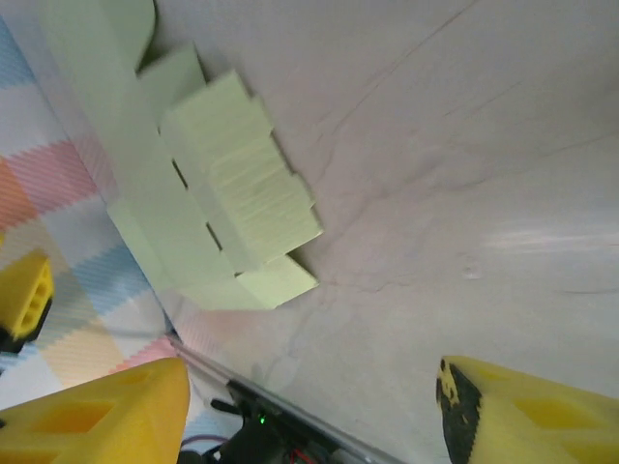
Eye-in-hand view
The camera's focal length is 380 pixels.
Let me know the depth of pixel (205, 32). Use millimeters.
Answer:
About 203 mm
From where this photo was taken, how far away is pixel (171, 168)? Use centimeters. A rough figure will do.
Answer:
About 24 cm
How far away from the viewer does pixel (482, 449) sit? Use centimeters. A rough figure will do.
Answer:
About 7 cm
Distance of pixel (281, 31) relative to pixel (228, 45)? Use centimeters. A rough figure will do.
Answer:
About 4 cm
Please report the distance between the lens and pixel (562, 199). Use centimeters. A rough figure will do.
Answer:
About 12 cm
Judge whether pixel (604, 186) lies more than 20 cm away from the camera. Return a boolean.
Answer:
False
